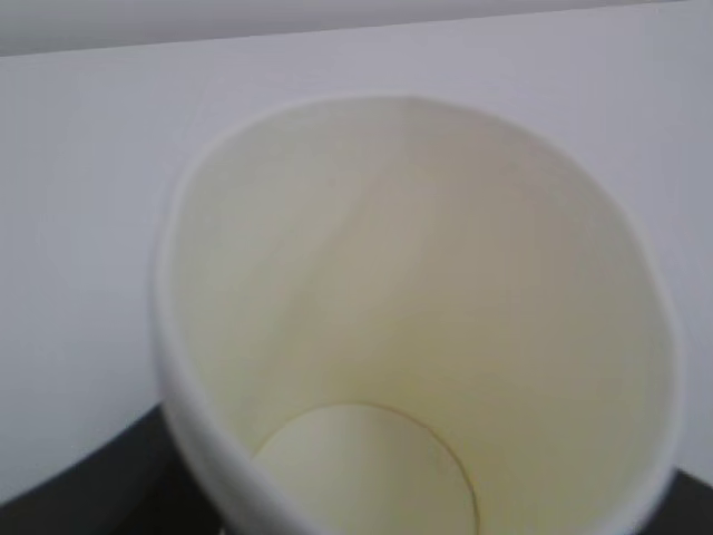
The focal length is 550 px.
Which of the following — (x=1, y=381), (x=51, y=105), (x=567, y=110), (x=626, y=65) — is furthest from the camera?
(x=626, y=65)

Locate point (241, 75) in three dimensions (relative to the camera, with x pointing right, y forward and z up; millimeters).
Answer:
(-61, 289, 91)

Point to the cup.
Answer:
(412, 324)

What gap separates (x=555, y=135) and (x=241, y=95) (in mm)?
159

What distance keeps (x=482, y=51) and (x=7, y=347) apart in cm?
31.5

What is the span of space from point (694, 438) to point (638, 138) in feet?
0.605

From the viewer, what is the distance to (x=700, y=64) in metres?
0.395

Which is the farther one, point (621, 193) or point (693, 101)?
point (693, 101)

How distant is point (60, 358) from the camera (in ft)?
0.478

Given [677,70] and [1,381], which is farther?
[677,70]

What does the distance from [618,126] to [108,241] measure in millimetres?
259

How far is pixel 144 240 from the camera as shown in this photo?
184 mm

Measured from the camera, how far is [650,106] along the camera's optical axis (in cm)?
32.4

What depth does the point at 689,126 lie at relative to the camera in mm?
309

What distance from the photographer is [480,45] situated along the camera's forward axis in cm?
36.8

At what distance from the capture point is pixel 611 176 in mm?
255

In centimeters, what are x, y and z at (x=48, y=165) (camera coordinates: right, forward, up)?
(-11.6, 20.9, 3.2)

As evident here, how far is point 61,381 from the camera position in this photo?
0.460 ft
